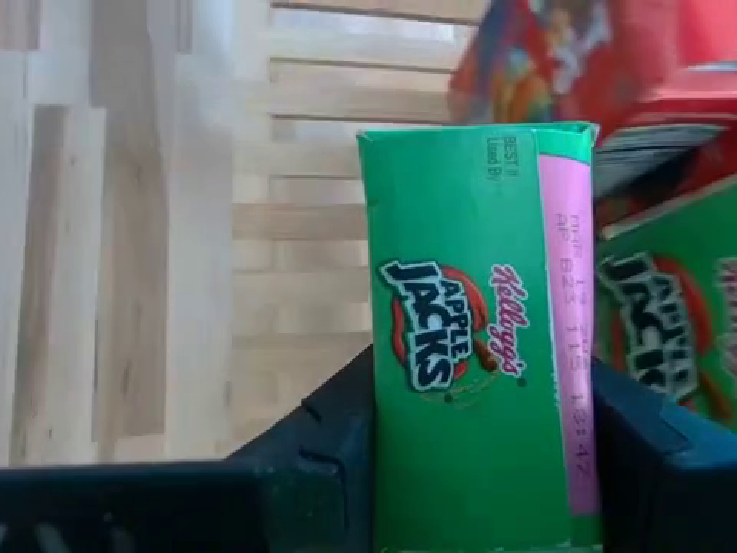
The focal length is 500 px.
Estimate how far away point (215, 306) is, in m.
0.352
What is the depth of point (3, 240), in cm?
32.6
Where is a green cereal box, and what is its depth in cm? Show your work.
Pixel: (476, 189)
Opposite edges: (373, 339), (589, 336)
Size in the image = sqrt((589 - 373)**2 + (339 - 336)**2) = 216 px
True size ~ 3.4 cm
Depth = focal length * true size / size in the image = 500 * 3.4 / 216 = 7.9 cm
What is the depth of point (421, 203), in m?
0.078
